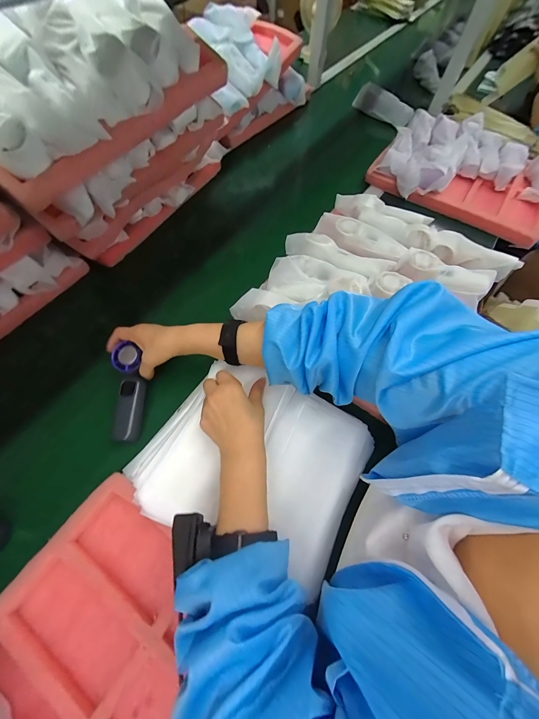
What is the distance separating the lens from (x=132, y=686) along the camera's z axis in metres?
0.280

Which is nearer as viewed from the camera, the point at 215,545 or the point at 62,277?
the point at 215,545

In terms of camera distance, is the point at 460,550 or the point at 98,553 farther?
the point at 98,553

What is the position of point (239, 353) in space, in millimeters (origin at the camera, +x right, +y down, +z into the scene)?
(-43, -9, 377)

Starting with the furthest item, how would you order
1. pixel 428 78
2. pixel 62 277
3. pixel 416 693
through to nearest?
pixel 428 78 > pixel 62 277 > pixel 416 693

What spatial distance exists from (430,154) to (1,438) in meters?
1.184

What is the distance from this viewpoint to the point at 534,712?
0.376ft

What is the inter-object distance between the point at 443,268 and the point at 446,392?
37.7cm

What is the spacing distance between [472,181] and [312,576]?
0.993 m

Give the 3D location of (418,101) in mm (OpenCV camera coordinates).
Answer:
(626, -1087, 1140)

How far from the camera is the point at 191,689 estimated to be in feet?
0.627

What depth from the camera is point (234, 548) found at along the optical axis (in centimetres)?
25.6

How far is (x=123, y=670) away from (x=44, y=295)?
1.850 feet

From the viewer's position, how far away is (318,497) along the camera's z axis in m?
0.383

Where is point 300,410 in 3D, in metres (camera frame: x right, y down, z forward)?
(0.047, 0.079, 0.415)

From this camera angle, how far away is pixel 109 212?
48.0 centimetres

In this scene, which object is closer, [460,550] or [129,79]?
[460,550]

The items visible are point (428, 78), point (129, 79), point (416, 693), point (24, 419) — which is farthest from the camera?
point (428, 78)

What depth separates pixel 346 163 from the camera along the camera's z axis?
100.6 cm

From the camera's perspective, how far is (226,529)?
27.0cm

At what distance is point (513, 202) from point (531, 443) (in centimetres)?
85.5

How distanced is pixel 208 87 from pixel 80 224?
34.3cm

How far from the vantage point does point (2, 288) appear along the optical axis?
466 mm
